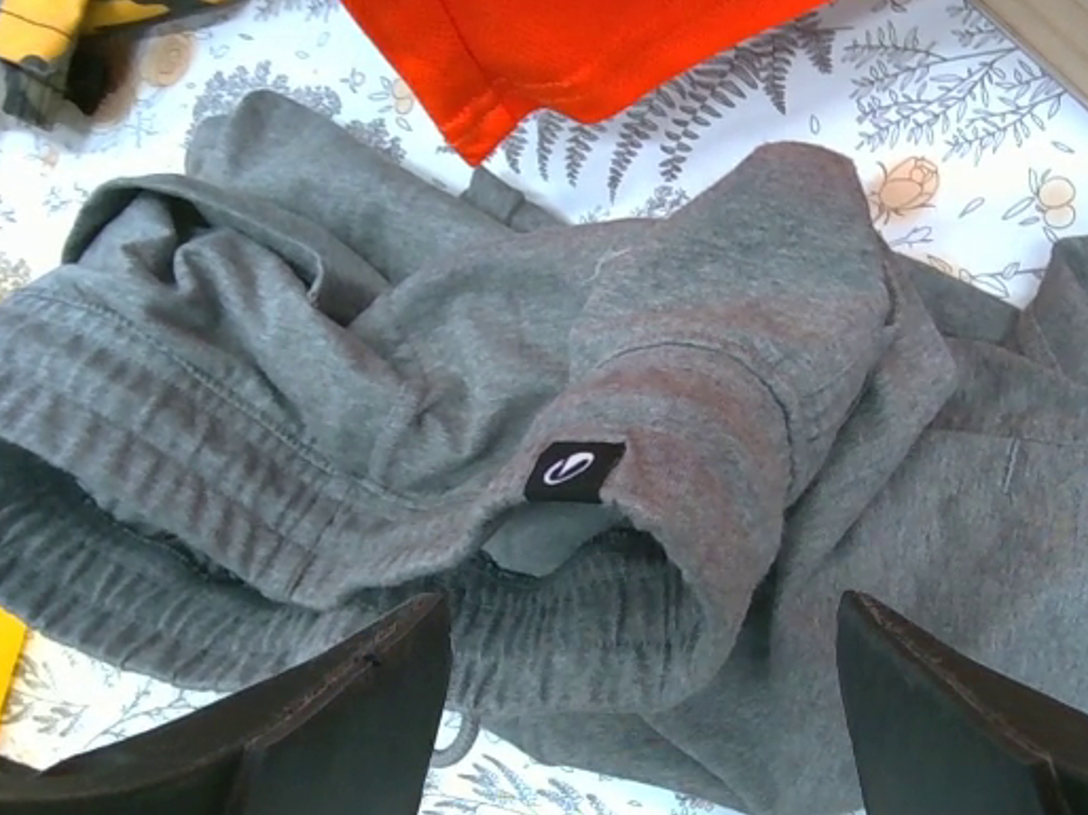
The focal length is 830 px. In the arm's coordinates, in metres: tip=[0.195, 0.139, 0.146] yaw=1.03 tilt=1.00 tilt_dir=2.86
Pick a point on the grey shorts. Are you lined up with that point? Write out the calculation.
Grey shorts: at (672, 454)
Where the gripper would land, going straight down: (756, 597)
Error right in the image ≈ 0.002 m
Error up in the image ≈ 0.029 m
Image right, in the arm's axes = (cos(yaw), sin(yaw)) = (cos(1.03), sin(1.03)) = (0.515, 0.857)
Image up, in the arm's axes = (-sin(yaw), cos(yaw)) = (-0.857, 0.515)
Move = error right × image right + error up × image up = 0.002 × (0.515, 0.857) + 0.029 × (-0.857, 0.515) = (-0.024, 0.017) m
New position = tip + move = (0.195, 0.139) + (-0.024, 0.017) = (0.171, 0.156) m
Distance to move = √((-0.024)² + 0.017²) = 0.029 m
Lined up (within 0.02 m)? 0.029 ≥ 0.02, so no
